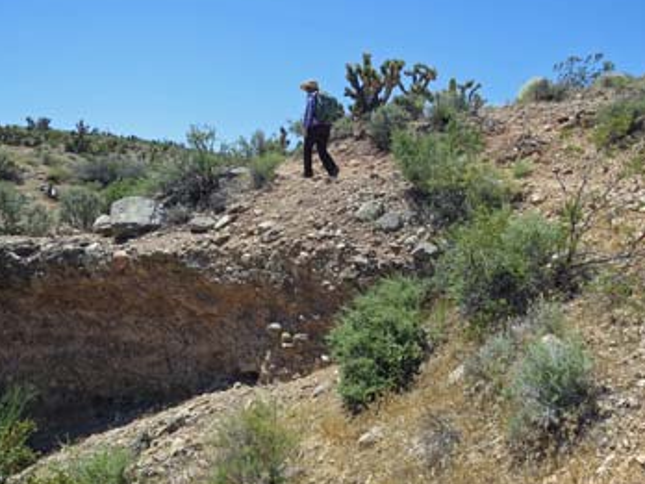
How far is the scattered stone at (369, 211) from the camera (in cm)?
762.1
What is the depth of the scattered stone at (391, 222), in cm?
738.1
